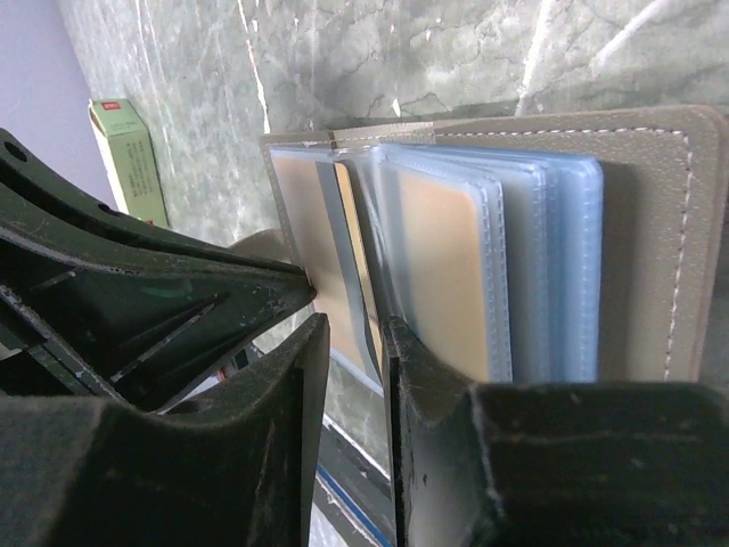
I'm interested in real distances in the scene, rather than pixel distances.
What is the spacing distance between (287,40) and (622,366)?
0.138 metres

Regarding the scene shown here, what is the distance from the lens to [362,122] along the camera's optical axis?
13.2 cm

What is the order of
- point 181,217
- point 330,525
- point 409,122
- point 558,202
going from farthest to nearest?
point 181,217, point 330,525, point 409,122, point 558,202

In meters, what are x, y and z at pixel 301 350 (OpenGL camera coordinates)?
(-0.018, -0.020, -0.110)

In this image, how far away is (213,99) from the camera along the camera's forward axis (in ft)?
0.735

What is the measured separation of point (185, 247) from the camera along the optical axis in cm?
16.7

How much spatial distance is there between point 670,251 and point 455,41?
0.060 metres

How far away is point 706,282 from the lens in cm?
7.3

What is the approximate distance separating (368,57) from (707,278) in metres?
0.094

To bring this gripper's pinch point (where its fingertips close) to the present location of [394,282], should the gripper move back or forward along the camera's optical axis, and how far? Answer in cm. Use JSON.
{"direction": "back", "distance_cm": 1.8}

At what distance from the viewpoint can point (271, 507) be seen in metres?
0.072

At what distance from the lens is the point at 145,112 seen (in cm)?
35.1

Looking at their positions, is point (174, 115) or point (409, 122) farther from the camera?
point (174, 115)

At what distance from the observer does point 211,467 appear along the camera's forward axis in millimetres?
50

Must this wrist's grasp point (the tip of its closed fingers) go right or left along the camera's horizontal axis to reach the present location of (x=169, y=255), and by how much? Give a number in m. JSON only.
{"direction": "left", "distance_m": 0.068}

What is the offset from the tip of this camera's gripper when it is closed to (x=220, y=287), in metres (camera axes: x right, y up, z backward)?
(-0.052, 0.011, -0.012)

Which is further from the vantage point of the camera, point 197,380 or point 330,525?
point 330,525

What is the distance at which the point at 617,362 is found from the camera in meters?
0.092

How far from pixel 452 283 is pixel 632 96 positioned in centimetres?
5.0

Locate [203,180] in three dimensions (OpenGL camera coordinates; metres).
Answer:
(-0.110, 0.058, -0.289)

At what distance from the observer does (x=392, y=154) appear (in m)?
0.112

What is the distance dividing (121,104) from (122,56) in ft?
0.146

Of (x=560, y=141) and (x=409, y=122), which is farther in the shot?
(x=409, y=122)

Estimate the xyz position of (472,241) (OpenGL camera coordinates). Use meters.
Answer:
(0.020, 0.006, -0.091)

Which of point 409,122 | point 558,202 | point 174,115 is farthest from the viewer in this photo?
point 174,115

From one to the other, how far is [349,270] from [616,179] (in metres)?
0.091

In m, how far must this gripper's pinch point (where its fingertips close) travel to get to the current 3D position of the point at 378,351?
0.015
